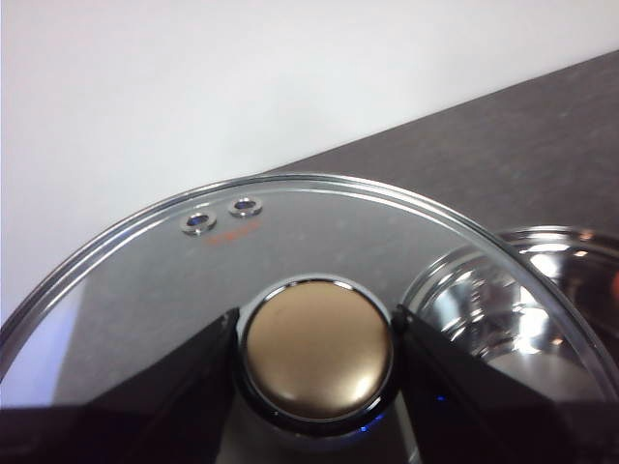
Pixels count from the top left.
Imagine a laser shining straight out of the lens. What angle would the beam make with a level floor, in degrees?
41
